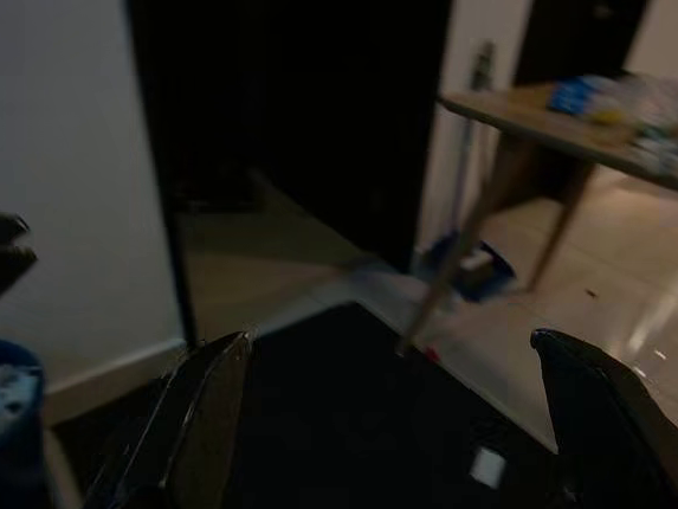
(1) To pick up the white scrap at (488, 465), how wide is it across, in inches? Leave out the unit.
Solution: 2.5
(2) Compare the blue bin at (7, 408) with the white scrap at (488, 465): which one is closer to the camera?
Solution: blue bin
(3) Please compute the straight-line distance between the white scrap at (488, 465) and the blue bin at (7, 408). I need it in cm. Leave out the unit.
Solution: 92.8
